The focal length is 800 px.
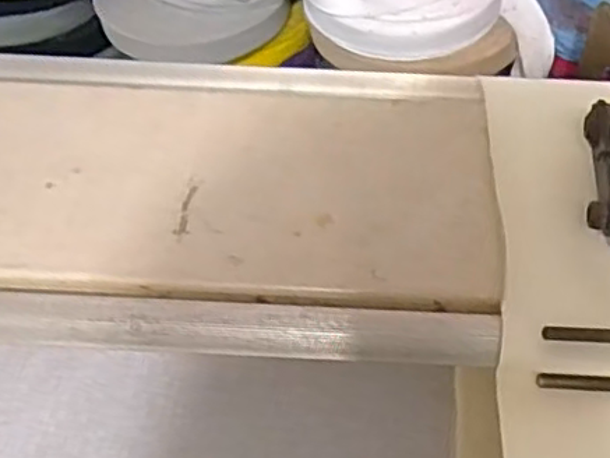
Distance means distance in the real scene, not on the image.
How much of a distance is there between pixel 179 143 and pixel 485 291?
0.572 ft

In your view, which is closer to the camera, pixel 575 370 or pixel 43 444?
pixel 575 370

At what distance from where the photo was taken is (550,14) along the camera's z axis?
54.0 cm

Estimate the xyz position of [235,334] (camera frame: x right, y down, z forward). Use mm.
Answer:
(-29, 45, 353)

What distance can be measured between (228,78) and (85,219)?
11.9cm

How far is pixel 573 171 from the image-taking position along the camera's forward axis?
1.271 feet

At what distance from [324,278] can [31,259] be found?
133mm

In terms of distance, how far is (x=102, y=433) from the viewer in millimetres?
449

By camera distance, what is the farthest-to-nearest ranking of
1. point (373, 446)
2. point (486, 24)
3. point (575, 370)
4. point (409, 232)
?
point (486, 24) → point (373, 446) → point (409, 232) → point (575, 370)

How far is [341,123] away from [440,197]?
0.07 meters

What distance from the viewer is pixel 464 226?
37.9cm

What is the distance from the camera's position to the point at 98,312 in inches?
14.36

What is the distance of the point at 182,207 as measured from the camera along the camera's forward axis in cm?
39.5

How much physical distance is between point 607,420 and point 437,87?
8.05 inches

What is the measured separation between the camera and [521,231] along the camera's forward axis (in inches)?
14.17

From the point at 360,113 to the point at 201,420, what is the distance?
0.610ft

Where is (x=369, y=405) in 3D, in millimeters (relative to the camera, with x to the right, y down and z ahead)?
(36, 97, 444)

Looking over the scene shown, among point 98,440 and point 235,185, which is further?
point 98,440

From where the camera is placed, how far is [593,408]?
12.90 inches

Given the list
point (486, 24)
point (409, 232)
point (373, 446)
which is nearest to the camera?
point (409, 232)

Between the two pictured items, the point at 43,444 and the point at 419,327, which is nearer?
the point at 419,327

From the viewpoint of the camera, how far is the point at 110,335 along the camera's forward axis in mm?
357

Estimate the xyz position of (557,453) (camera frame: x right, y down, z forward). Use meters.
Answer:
(0.101, 0.090, 0.313)
